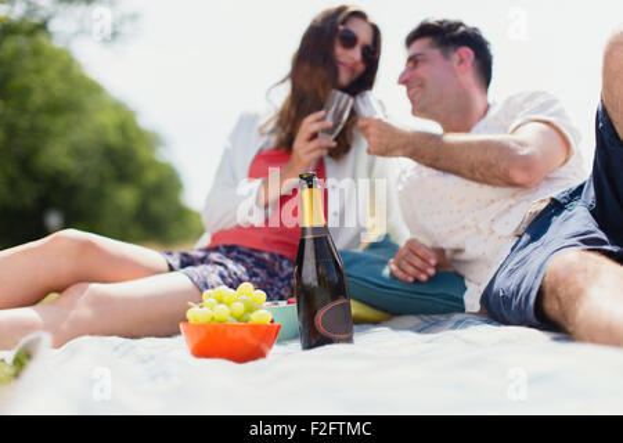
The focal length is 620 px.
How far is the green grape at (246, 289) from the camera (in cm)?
156.5
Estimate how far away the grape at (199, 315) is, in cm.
146.4
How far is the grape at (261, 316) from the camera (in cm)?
148.8
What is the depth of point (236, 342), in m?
1.45
